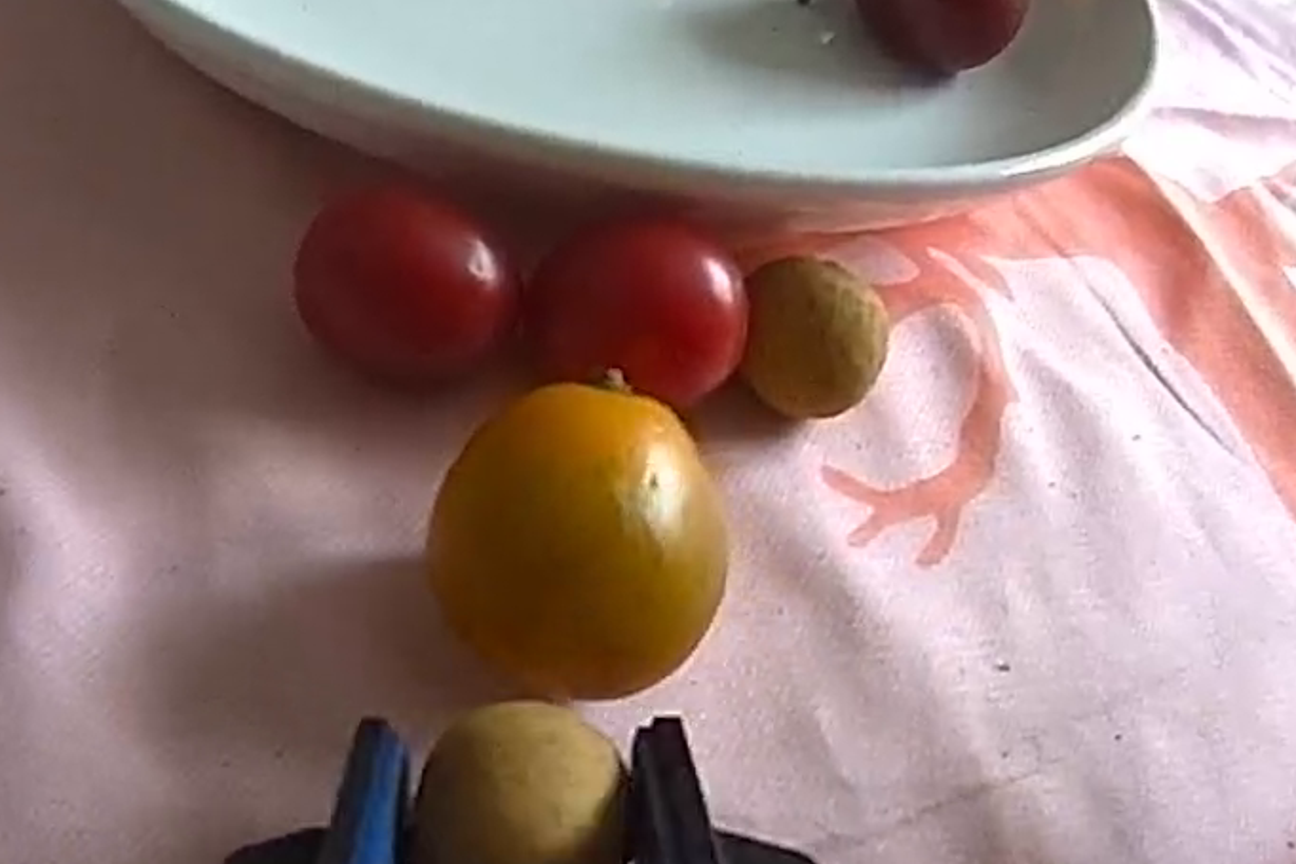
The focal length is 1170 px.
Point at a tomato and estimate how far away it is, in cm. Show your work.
Location: (401, 289)
Edges: (311, 225), (494, 347)
Span in pixels = √((494 − 311)² + (347 − 225)²) = 220 px
Physical span ≈ 3.1 cm
Depth = focal length × physical span ÷ span in pixels = 1170 × 3.1 ÷ 220 = 16.5 cm
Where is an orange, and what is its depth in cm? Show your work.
Location: (582, 511)
Edges: (426, 542), (726, 542)
Span in pixels = 726 − 426 = 300 px
Physical span ≈ 3.5 cm
Depth = focal length × physical span ÷ span in pixels = 1170 × 3.5 ÷ 300 = 13.7 cm
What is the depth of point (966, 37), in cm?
22.3
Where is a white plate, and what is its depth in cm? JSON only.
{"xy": [443, 14], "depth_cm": 22.4}
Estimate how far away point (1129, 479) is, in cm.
18.5
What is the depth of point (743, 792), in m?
0.14
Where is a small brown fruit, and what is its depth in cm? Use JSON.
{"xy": [517, 828], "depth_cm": 11.0}
